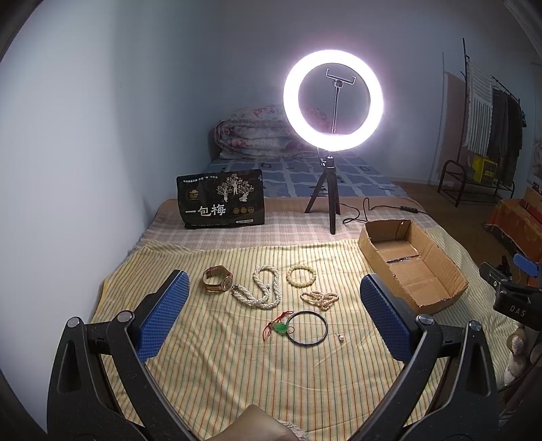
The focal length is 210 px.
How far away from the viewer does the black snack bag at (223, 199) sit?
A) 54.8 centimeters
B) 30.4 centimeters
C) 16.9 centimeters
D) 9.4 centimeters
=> A
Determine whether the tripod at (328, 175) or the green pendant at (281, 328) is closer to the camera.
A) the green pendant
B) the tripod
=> A
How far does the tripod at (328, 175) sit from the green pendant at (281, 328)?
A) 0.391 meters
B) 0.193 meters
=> A
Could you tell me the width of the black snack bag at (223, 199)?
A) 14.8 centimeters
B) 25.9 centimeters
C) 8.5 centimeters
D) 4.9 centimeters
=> A
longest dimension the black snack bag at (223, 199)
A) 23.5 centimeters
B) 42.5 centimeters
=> A
